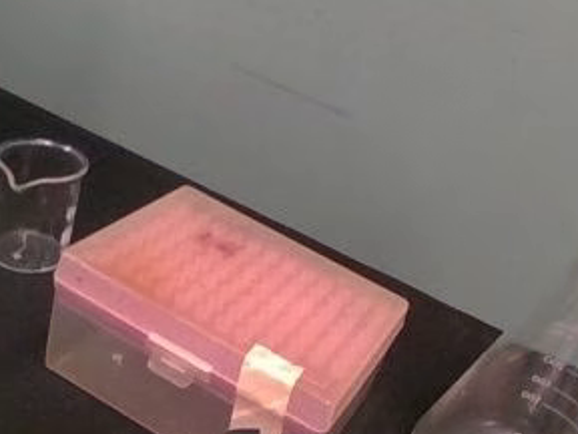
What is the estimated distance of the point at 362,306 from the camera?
32.4cm

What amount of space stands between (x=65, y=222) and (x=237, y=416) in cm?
13.3

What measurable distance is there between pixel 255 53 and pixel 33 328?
436 millimetres

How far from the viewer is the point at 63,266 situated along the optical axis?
0.297 metres

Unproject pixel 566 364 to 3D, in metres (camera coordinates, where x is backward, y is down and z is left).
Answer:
(-0.265, 0.051, -0.095)

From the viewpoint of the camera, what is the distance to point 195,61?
75.2 centimetres

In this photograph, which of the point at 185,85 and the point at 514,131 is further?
the point at 185,85

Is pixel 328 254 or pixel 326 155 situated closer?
pixel 328 254

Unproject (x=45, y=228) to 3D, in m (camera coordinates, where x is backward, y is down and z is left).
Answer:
(-0.357, 0.004, 0.105)

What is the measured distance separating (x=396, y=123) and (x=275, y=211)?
0.522 ft

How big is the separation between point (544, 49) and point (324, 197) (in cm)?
24.9

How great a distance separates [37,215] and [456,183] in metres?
0.424

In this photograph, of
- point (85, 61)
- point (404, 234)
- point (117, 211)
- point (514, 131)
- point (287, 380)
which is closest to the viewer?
point (287, 380)

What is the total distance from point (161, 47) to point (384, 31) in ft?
0.736

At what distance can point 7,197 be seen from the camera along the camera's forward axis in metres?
0.347

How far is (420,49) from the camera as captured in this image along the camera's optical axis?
656mm

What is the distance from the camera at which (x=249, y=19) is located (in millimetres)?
712

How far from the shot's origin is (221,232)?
0.341 m

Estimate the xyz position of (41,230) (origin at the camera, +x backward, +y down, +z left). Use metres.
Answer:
(-0.357, 0.005, 0.107)

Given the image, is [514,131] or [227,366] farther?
[514,131]

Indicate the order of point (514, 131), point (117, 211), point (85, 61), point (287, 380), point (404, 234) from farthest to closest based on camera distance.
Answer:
point (85, 61) → point (404, 234) → point (514, 131) → point (117, 211) → point (287, 380)

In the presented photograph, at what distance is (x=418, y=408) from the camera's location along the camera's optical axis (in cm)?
35.8

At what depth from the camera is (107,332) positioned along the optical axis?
297 millimetres
